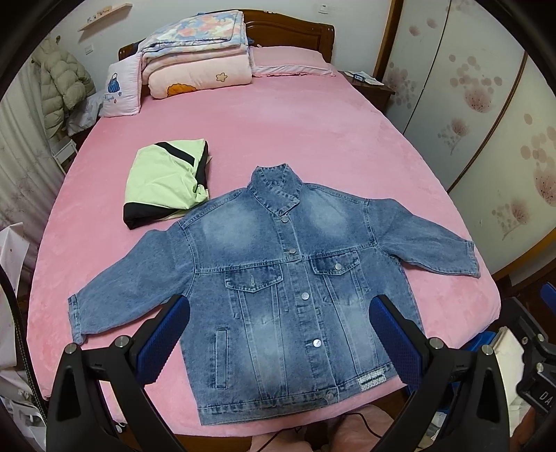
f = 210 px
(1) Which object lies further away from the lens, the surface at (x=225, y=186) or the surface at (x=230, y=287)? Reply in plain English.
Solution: The surface at (x=225, y=186) is the more distant one.
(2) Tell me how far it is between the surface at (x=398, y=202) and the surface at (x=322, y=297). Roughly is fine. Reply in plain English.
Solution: Straight line: 44cm.
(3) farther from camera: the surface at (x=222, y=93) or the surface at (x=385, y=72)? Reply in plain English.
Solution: The surface at (x=385, y=72) lies farther out.
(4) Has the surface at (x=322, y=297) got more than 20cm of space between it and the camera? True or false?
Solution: true
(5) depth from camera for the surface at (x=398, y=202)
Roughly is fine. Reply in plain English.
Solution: Its depth is about 65cm.
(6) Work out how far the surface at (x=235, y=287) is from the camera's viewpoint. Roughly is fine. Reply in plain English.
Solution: Roughly 46cm.
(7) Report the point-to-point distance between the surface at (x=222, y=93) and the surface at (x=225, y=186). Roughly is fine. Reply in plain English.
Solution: They're about 78cm apart.
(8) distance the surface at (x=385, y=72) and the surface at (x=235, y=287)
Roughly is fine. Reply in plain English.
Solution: It's about 248cm.
